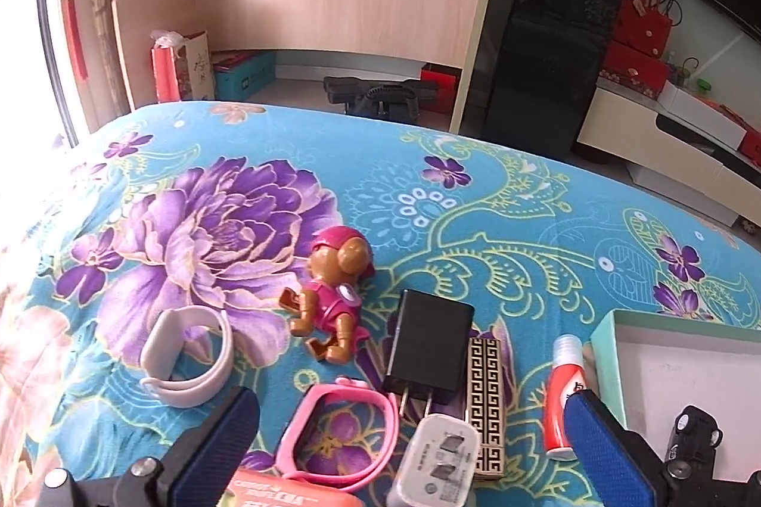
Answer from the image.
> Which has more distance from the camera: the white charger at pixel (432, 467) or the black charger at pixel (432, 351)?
black charger
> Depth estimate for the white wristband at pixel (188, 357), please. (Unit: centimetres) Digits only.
18.1
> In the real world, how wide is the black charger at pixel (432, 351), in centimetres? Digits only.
4.0
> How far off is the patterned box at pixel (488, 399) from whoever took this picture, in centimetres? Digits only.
18.0
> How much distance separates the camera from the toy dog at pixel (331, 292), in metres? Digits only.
0.198
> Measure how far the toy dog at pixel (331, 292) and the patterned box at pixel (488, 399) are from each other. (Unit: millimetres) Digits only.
102
